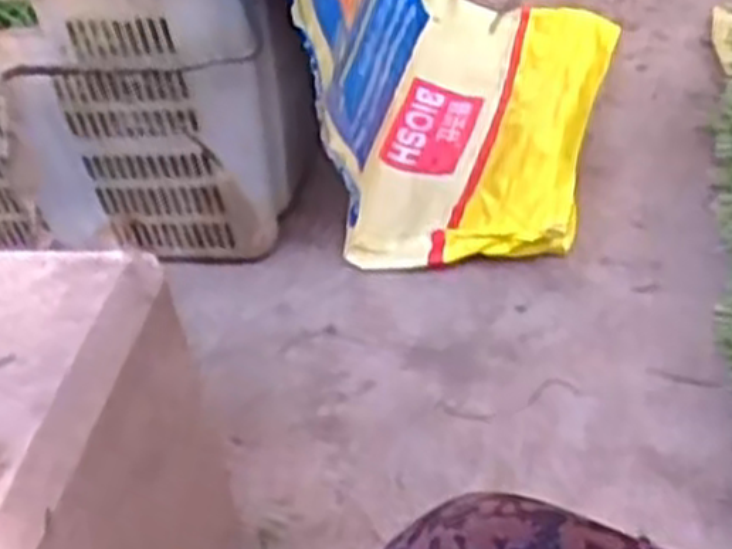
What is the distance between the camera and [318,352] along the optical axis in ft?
3.54

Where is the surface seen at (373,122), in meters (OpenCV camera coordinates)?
(0.009, -0.169, 1.227)

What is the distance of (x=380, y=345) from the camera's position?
3.541 feet

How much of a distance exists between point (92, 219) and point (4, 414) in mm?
521

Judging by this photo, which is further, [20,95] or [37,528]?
[20,95]

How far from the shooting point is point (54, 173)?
42.81 inches

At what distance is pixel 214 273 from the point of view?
115.8cm

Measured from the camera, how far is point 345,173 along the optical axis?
3.612 ft

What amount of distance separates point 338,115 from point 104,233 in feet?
0.88

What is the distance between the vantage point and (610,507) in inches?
36.59

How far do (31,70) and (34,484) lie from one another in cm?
49.5

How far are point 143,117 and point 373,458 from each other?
371 mm

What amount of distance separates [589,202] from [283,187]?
1.092 ft

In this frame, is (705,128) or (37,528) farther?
(705,128)

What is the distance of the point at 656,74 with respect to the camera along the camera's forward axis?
1362 millimetres

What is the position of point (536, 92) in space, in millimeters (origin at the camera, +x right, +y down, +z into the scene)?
(201, -213, 1289)

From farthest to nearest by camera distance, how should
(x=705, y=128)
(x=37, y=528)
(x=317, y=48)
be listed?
(x=705, y=128) → (x=317, y=48) → (x=37, y=528)

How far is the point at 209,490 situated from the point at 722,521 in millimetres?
408

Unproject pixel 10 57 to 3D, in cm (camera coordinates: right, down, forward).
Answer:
(-31.2, -19.1, 98.0)

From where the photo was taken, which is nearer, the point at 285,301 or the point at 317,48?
the point at 317,48

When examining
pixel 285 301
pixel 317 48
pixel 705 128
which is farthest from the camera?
pixel 705 128

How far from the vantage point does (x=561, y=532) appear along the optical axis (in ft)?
1.41

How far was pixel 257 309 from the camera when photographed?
112.6 centimetres
